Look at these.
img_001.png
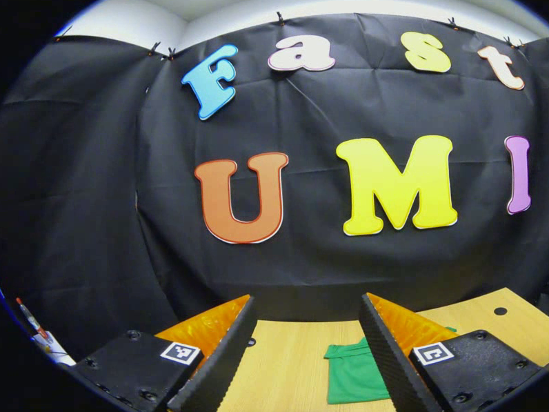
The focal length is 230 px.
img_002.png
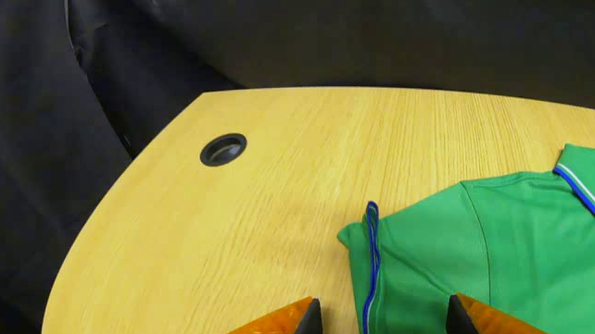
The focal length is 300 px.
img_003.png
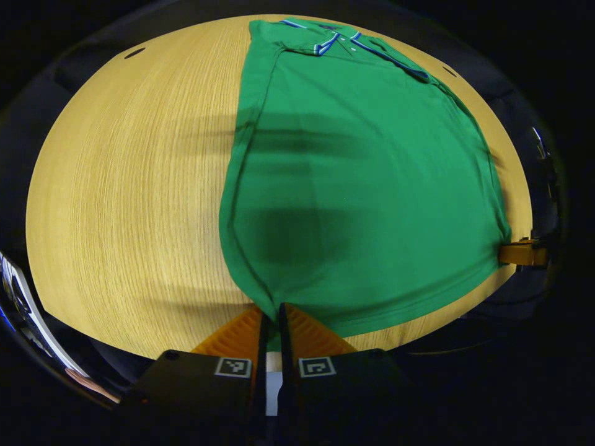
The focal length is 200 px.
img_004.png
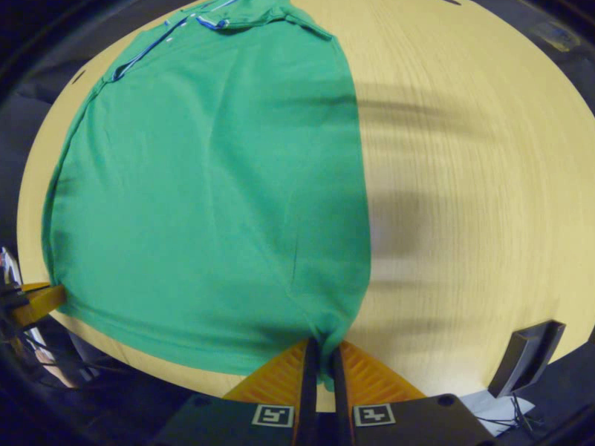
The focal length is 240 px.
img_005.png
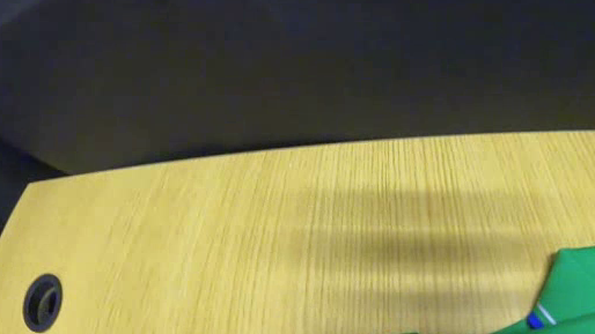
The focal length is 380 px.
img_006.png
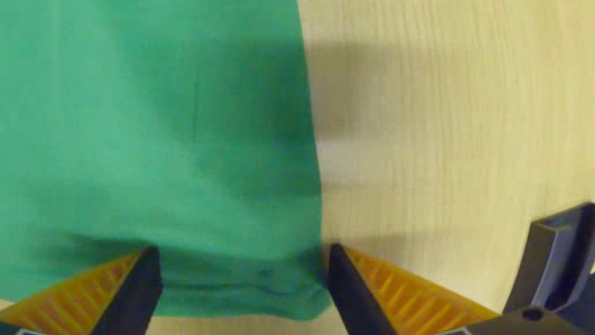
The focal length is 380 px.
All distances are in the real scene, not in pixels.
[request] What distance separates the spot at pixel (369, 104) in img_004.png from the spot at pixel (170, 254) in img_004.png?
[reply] Roughly 16.6 cm.
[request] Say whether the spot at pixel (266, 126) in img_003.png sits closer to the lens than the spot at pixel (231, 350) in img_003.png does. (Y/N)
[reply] N
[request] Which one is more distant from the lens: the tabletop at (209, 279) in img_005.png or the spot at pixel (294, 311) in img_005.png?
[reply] That would be the tabletop at (209, 279) in img_005.png.
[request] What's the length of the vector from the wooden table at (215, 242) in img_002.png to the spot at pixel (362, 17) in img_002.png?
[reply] Approximately 29.1 cm.
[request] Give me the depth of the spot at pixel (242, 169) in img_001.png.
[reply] 64.8 cm, roughly.
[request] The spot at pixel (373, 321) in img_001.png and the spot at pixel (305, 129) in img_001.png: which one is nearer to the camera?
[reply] The spot at pixel (373, 321) in img_001.png is closer to the camera.
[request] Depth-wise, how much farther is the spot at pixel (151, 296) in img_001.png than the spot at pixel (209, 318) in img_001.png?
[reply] Just about 53.7 cm.
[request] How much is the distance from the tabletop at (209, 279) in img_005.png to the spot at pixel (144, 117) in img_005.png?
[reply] Approximately 14.2 cm.
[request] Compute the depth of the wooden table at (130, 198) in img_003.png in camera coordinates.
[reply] It's about 12.2 cm away.
